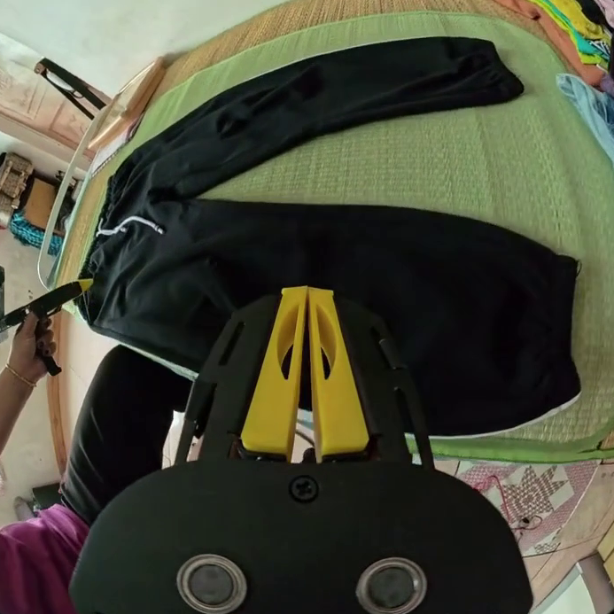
**Question:** Need depth of point (391, 143) from the camera. Answer in mm.
**Answer:** 249

**Question:** Okay, how far behind point (381, 259) does point (304, 140) sit, in mm?
**Answer:** 66

**Question:** depth check: point (345, 406) vs point (450, 292), which is farther
**Answer:** point (450, 292)

**Question:** Tell me the distance between point (450, 292) and point (125, 407). Answer in mm.
**Answer:** 556

**Question:** Looking at this photo, what's the depth of point (125, 407), in mm?
**Answer:** 388

**Question:** Please tell me the depth of point (174, 198) as seen from the camera. Answer in mm.
**Answer:** 377

